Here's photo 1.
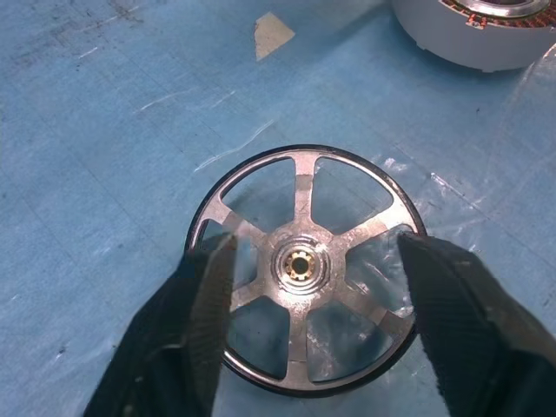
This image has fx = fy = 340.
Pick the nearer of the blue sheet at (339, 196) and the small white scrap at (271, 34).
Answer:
The blue sheet.
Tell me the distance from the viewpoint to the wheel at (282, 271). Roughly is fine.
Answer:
About 111 millimetres.
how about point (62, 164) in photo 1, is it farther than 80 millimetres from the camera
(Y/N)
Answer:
Y.
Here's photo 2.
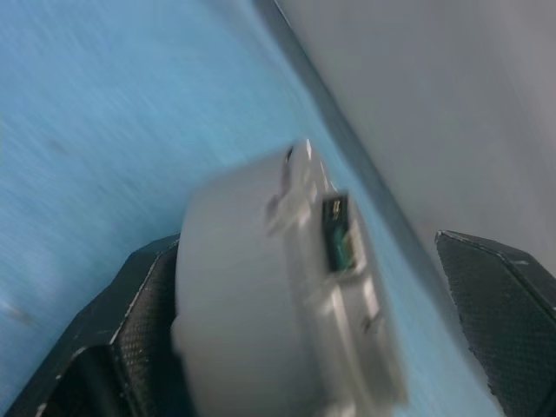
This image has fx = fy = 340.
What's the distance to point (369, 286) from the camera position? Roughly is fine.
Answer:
About 73 millimetres.
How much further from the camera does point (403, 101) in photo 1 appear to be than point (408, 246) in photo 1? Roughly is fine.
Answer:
About 79 millimetres.
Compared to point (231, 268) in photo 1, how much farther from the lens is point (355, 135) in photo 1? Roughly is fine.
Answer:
About 71 millimetres.
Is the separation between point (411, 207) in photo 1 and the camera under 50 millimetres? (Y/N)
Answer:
N.
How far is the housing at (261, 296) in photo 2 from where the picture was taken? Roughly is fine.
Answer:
About 66 millimetres.
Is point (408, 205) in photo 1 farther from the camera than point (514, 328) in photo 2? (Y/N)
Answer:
Y.
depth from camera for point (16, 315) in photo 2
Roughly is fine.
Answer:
About 69 millimetres.
